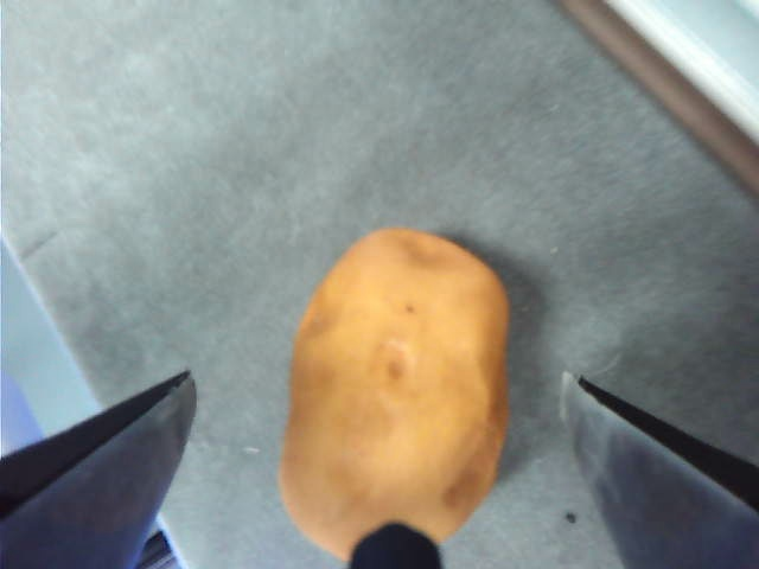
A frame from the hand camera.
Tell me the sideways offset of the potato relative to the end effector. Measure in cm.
Right 0.2 cm
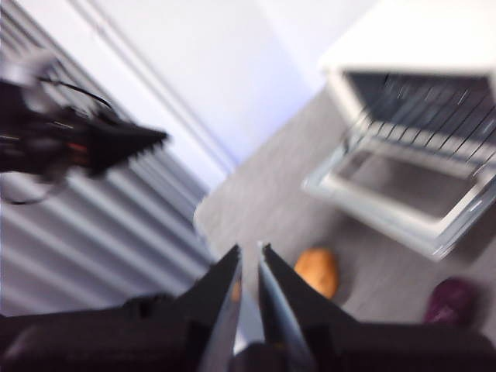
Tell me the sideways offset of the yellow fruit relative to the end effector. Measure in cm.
Right 9.0 cm
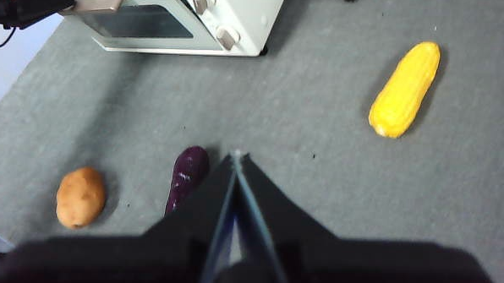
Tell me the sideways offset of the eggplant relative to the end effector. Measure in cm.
Left 6.2 cm
